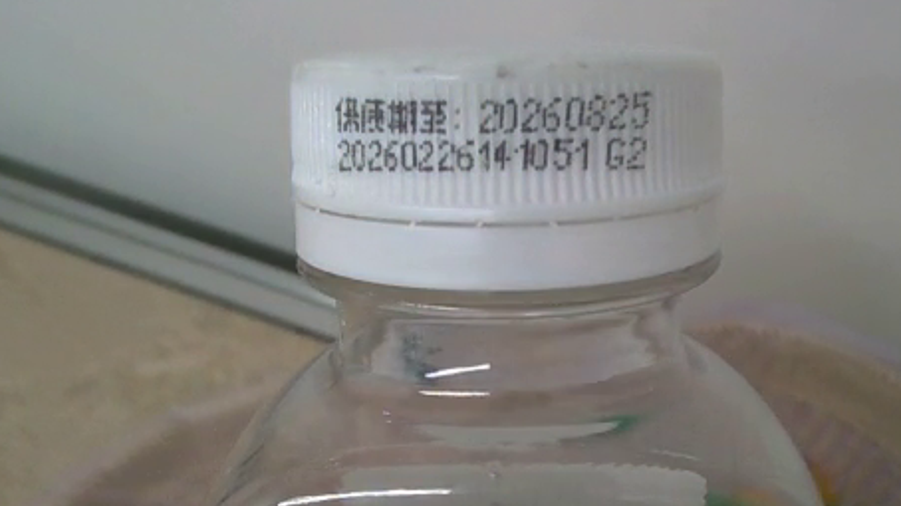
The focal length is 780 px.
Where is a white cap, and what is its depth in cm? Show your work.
Pixel: (532, 169)
Opposite edges: (504, 56), (510, 290)
Size in pixels = sqrt((510 - 504)^2 + (290 - 56)^2) = 234 px
Real size: about 1.8 cm
Distance = focal length * real size / size in pixels = 780 * 1.8 / 234 = 6.0 cm
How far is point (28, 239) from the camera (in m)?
0.589
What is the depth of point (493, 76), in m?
0.060
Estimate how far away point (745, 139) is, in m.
0.418
